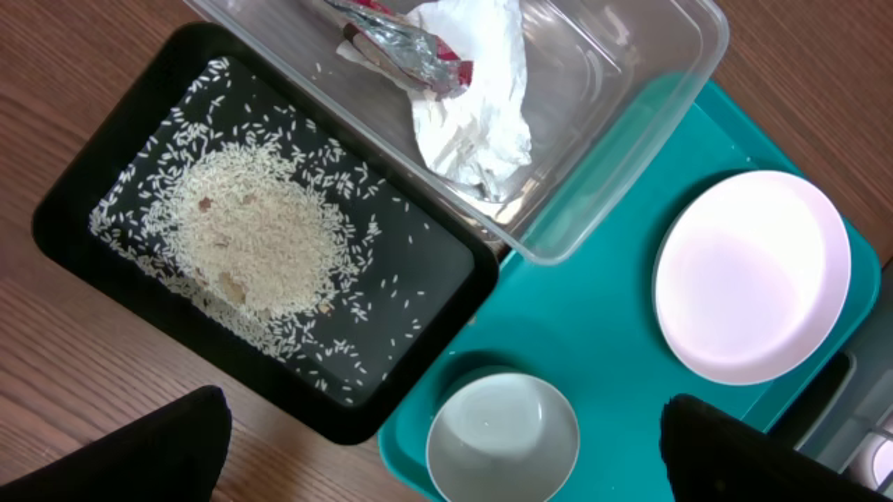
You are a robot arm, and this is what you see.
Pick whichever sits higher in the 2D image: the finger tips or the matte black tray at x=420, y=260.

In the 2D image, the matte black tray at x=420, y=260 appears higher than the finger tips.

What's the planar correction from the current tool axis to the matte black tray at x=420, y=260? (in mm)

In the end effector's frame, pointing the fingers straight at the matte black tray at x=420, y=260 calls for a shift of 22 millimeters to the left and 93 millimeters down.

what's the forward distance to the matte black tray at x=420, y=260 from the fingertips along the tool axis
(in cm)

The forward distance from the fingertips along the gripper's axis to the matte black tray at x=420, y=260 is 25.2 centimeters.

